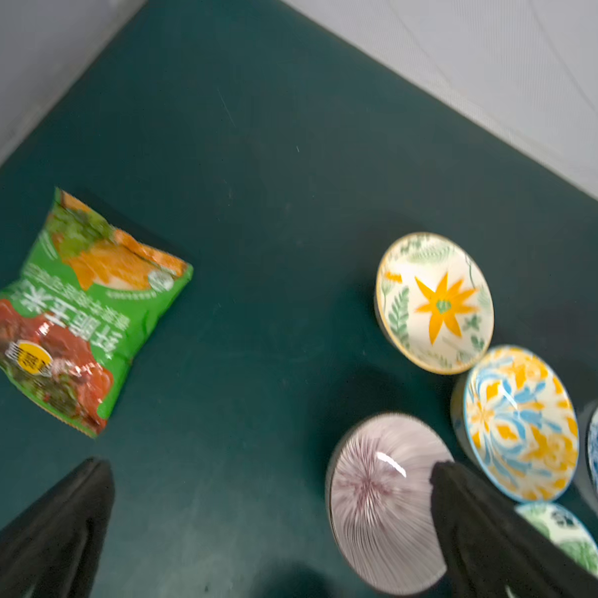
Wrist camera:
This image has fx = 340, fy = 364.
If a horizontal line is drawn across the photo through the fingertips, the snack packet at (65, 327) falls above it.
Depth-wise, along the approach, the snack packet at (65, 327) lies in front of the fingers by 15 centimeters.
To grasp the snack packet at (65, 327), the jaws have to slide left.
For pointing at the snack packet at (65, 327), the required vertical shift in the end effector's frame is down.
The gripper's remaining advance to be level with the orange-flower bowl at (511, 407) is 18 centimeters.
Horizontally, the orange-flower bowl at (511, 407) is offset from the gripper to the right.
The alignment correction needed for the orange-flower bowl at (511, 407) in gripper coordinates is 23 centimeters to the right and 16 centimeters down.
